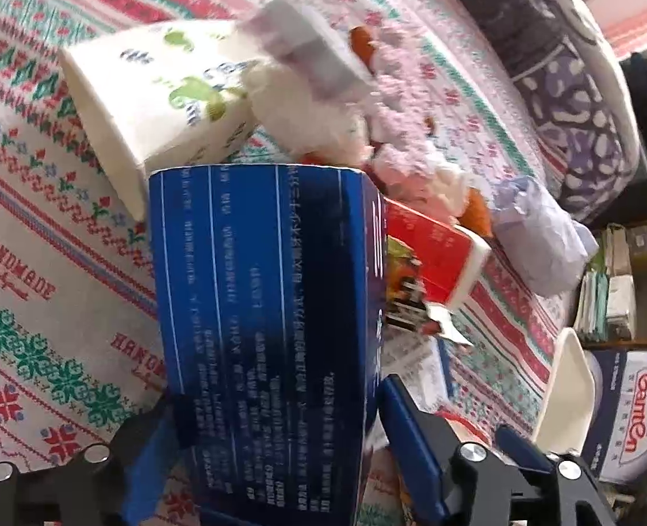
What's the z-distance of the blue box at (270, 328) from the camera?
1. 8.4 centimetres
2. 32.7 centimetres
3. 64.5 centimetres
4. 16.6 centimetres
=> 1
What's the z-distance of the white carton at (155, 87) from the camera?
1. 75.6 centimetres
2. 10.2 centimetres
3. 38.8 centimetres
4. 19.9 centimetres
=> 2
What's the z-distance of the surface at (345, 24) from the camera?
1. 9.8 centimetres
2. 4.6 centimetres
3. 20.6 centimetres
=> 3
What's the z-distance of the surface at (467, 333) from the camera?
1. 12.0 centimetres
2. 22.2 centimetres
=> 2
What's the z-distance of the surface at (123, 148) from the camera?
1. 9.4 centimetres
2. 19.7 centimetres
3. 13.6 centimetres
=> 1
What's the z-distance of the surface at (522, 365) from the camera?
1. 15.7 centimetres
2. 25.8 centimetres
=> 2
